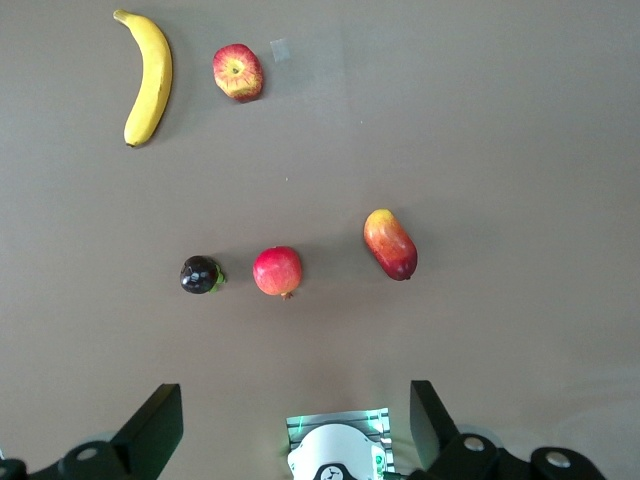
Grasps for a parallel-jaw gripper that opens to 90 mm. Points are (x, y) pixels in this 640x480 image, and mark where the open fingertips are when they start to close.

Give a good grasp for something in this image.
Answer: [[224, 99], [258, 46]]

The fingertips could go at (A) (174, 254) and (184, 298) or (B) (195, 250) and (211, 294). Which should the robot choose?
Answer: B

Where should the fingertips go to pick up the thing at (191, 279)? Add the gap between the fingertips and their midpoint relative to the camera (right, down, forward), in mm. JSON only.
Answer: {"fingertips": [[182, 256], [220, 289]], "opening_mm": 82, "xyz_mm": [-200, 48, 637]}

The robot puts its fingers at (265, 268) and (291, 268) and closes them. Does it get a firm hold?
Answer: No

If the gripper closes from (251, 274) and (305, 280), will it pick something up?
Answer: Yes

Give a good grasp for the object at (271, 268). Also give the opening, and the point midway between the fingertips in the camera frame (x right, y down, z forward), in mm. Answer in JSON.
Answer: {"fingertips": [[252, 259], [304, 279]], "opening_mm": 90, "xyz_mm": [-71, 40, 624]}

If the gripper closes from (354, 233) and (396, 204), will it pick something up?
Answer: No

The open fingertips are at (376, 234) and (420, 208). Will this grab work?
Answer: No

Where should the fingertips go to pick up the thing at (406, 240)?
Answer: [[369, 258], [412, 231]]

